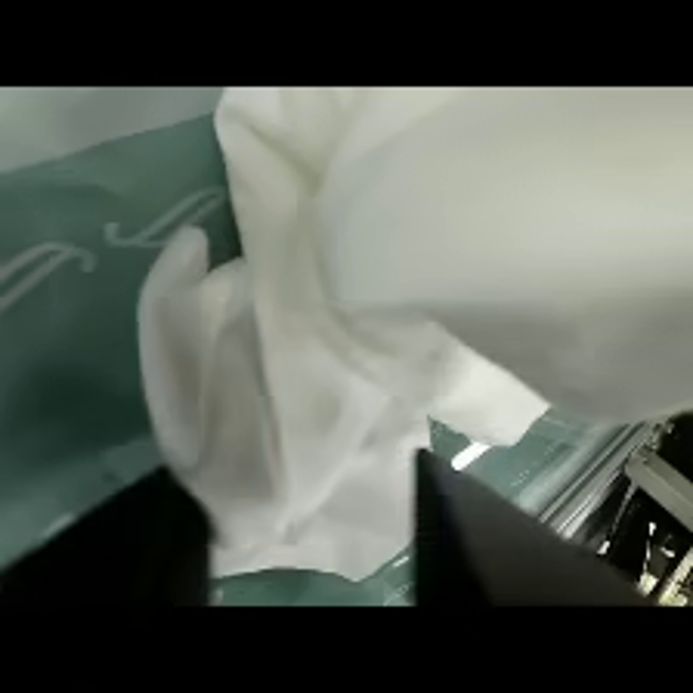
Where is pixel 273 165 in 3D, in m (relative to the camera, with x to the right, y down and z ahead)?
(-0.011, -0.042, 0.161)

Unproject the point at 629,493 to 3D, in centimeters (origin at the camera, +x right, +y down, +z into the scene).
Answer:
(23.9, 10.5, 57.9)

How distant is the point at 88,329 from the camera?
0.15 meters

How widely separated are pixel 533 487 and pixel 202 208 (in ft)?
1.04

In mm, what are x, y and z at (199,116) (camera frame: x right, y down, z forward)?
(-24, -47, 143)

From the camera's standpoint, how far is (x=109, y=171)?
0.14 meters

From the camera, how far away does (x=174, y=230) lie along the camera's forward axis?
151 mm

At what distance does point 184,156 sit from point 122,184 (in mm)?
14

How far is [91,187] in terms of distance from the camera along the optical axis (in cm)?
13.4

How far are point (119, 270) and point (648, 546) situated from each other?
558mm

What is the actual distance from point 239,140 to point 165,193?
0.02 meters

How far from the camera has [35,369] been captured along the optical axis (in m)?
0.14

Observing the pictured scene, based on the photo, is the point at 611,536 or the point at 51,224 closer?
the point at 51,224

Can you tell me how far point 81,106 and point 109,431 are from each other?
7.0 cm

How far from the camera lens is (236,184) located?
0.15 metres

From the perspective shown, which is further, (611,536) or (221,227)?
(611,536)

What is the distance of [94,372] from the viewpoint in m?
0.15

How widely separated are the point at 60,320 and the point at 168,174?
1.37 inches

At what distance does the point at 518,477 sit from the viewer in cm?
38.9

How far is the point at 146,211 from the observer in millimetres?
144
